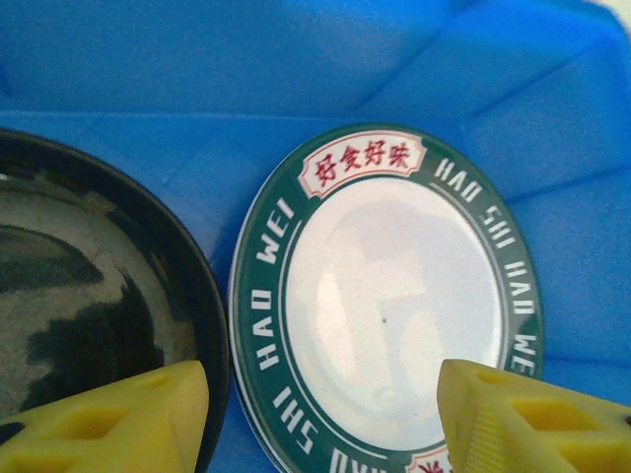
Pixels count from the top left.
The forward offset of the black plate at (79, 297) from the gripper's fingertips along the tool axis is 3.7 cm.
To grasp the black plate at (79, 297), the jaws have to slide left.
Along where the gripper points, the separation between its tips and the green-rimmed white plate at (395, 297) is 9.7 cm.
Relative to the end effector, the green-rimmed white plate at (395, 297) falls on the right.
